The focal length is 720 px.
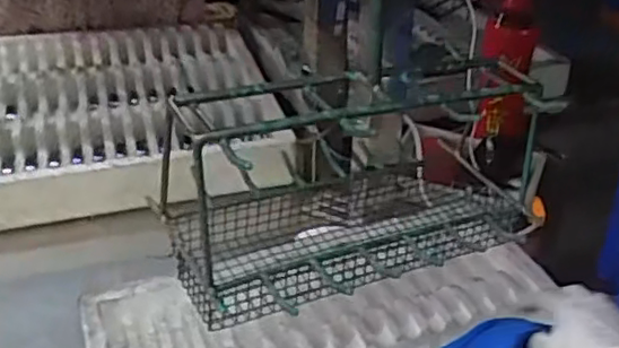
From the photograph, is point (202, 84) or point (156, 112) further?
point (202, 84)

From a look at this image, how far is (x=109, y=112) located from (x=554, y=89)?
82.6cm

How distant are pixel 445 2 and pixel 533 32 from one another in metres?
0.518

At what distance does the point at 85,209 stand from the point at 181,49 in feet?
1.490

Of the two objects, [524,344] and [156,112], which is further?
[156,112]

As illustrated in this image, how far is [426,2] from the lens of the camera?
167.2 cm

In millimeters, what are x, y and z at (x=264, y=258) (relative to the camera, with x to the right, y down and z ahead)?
(-38, 72, 621)

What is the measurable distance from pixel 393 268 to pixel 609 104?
982 millimetres

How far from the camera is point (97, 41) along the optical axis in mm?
1405

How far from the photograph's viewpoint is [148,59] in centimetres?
138.2

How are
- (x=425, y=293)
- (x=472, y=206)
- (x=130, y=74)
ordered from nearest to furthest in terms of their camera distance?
(x=472, y=206) → (x=425, y=293) → (x=130, y=74)

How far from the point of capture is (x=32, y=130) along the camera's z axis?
116.3cm

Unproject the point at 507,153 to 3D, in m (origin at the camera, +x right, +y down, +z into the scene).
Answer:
(0.315, -0.033, 1.126)

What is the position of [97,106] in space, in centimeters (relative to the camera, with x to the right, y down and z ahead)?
(-35.8, -11.4, 125.1)

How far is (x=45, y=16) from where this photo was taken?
1400 mm

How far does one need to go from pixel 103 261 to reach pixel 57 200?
0.114 m

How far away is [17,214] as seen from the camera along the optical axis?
1.070 metres

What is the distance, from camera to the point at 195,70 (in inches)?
53.92

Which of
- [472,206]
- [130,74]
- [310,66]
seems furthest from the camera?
[130,74]

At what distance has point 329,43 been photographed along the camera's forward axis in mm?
1063

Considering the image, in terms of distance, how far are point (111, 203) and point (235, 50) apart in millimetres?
467

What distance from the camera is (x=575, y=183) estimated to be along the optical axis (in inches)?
49.01
